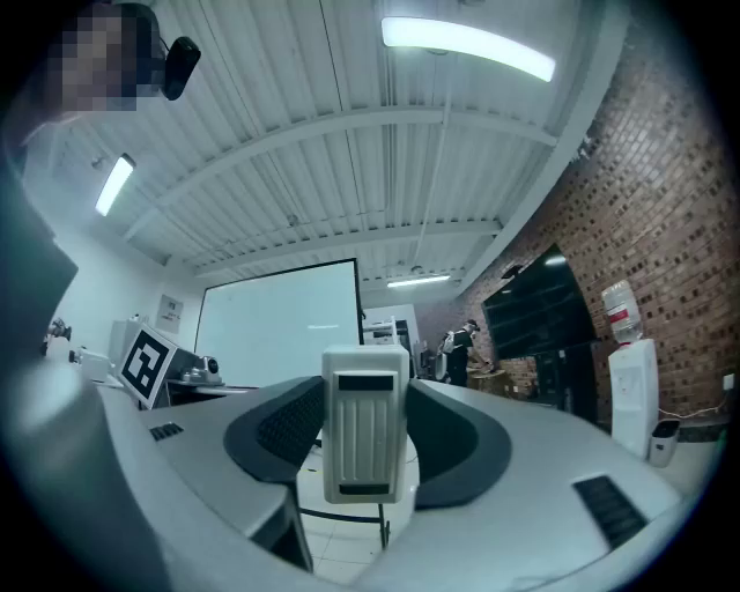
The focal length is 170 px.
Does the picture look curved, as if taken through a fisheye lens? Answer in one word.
Yes

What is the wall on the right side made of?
Brown brick

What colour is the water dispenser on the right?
The water dispenser is white.

The spot at (367, 424) from the spot at (340, 280), distance? Measure in cm. Round it. Don't use digits.
Eighty-three centimetres

Using depth, how far is the spot at (463, 152) from the spot at (317, 303)? Measure in cm. Round it. Don't use digits.
One hundred eighty-five centimetres

How far does the spot at (282, 224) lie from the point of view of this shot? Measure in cm. Round it. Don't use digits.
Two hundred three centimetres

